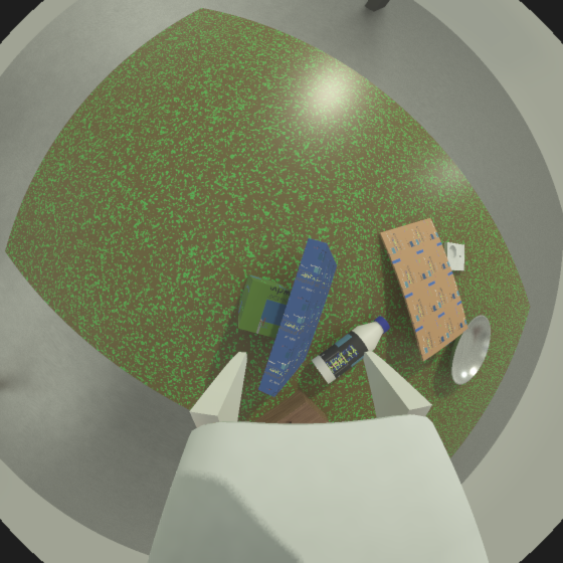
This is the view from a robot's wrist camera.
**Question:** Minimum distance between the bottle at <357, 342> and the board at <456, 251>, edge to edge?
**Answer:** 210 mm.

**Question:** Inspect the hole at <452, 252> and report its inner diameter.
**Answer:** 31 mm.

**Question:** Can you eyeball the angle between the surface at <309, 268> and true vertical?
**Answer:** 61°.

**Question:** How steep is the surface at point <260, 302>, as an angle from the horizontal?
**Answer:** 0°.

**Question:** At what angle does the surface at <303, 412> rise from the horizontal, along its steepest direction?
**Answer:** 1°.

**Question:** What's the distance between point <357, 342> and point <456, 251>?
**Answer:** 334 mm.

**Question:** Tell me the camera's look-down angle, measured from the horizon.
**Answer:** 79°.

